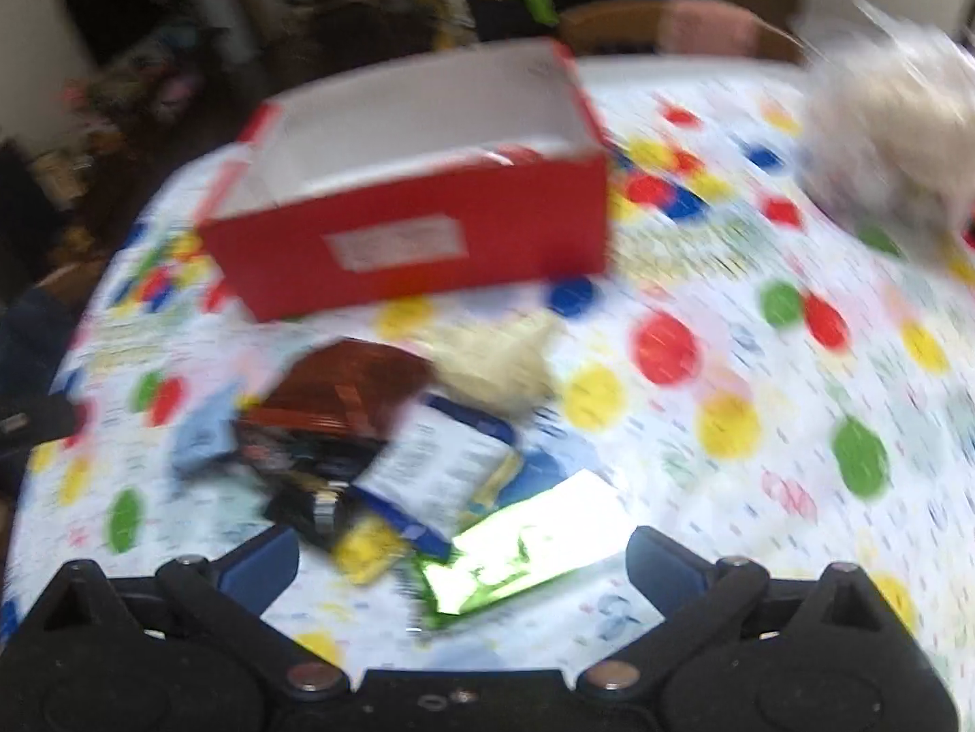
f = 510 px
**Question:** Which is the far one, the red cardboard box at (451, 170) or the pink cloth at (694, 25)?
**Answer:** the pink cloth

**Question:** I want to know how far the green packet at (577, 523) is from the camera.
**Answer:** roughly 239 mm

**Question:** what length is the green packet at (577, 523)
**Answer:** roughly 116 mm

